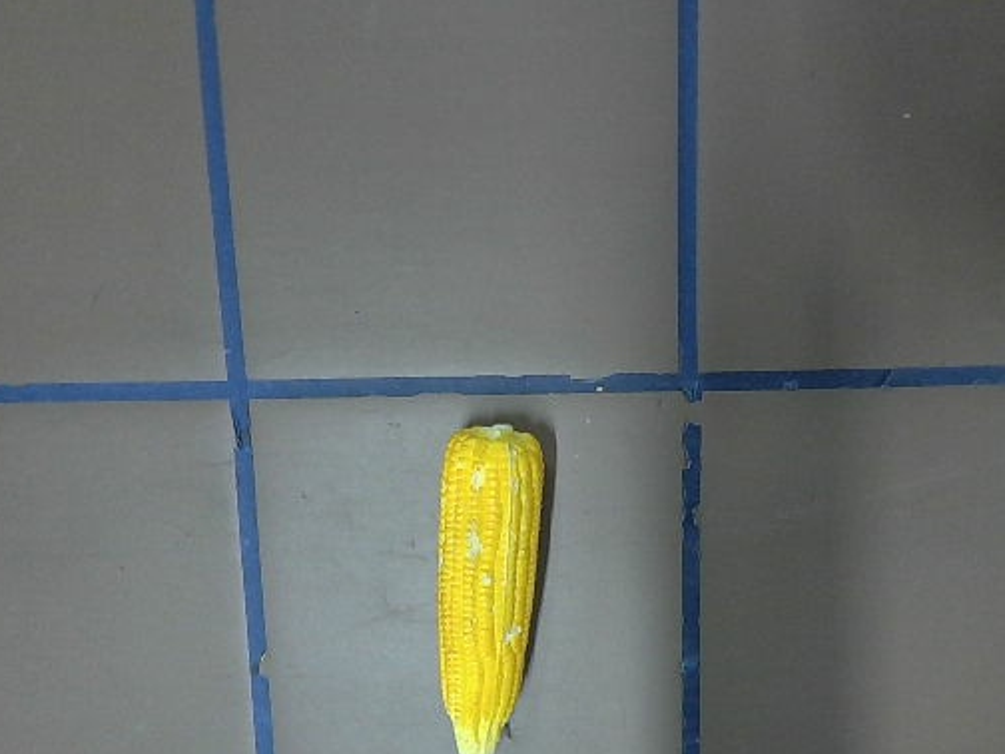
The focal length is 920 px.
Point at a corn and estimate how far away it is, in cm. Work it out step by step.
Position in the image: (491, 479)
Endpoints: (438, 594), (533, 601)
Size in the image = √((533 − 438)² + (601 − 594)²) = 95 px
Actual size ≈ 5.0 cm
Depth = focal length × actual size / size in the image = 920 × 5.0 / 95 = 48.4 cm
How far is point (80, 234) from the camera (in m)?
0.475
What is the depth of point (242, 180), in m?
0.470
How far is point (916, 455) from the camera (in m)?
0.491
